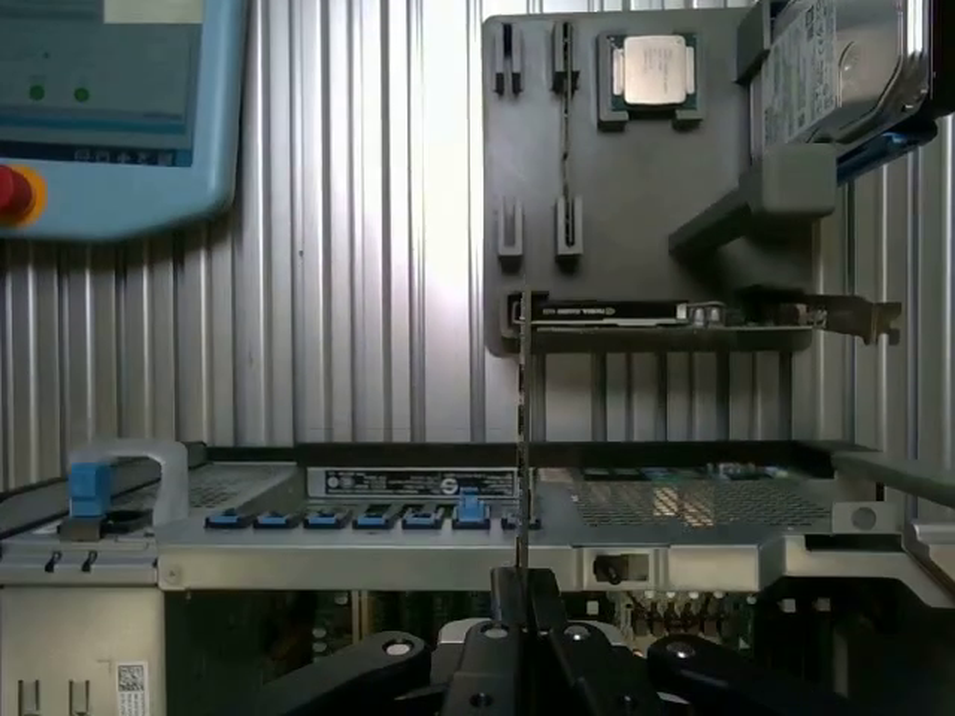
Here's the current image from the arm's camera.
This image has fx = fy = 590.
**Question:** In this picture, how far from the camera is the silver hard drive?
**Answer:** Approx. 26.3 cm.

